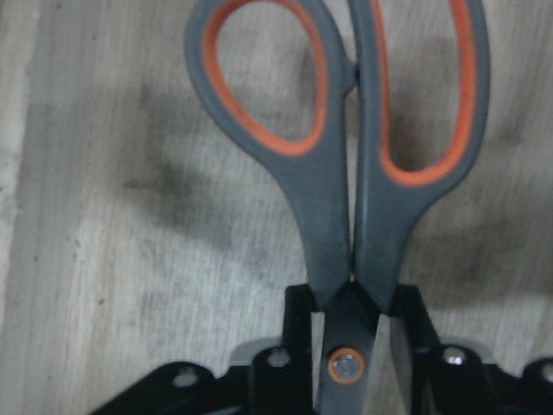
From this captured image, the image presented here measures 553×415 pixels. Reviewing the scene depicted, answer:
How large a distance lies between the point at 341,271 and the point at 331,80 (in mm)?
49

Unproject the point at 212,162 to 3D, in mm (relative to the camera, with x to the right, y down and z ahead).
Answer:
(-21, -15, 171)

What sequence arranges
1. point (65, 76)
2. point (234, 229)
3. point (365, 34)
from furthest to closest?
point (234, 229) → point (65, 76) → point (365, 34)

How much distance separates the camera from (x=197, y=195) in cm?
17.2

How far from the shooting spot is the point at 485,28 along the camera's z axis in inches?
5.26

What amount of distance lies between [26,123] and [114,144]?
0.04 m

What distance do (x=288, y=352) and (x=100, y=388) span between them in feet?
0.33

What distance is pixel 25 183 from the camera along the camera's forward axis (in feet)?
0.47

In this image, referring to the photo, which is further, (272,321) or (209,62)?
(272,321)

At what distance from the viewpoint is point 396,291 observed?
142 mm

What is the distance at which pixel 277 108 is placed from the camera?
165 millimetres

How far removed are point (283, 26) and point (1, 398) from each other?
13.8 centimetres

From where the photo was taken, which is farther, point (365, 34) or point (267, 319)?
point (267, 319)

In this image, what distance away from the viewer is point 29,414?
0.17 m

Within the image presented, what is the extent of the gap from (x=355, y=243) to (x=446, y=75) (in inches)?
2.52

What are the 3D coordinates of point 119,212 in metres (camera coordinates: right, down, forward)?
(-0.052, 0.002, 0.175)

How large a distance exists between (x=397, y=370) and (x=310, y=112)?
0.08 meters

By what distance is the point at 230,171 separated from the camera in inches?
6.70

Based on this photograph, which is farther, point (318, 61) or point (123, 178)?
point (123, 178)

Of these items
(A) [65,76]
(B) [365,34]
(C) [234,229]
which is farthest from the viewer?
(C) [234,229]

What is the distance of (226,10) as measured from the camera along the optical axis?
131mm

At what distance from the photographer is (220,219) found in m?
0.17

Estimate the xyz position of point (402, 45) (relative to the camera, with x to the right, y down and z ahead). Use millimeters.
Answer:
(39, -51, 158)
